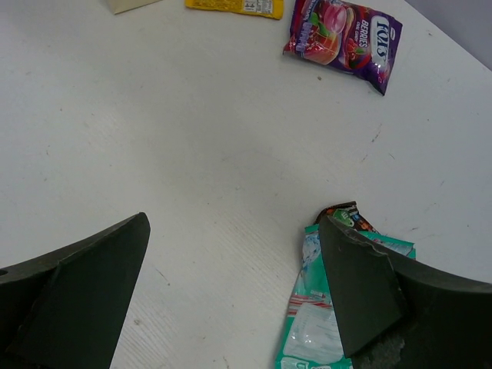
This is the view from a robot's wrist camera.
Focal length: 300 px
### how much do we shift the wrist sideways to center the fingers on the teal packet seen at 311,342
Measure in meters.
right 0.072

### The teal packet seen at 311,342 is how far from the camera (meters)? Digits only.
0.298

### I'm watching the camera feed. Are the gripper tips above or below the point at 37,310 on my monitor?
above

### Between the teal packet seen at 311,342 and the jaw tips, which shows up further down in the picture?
the teal packet seen at 311,342

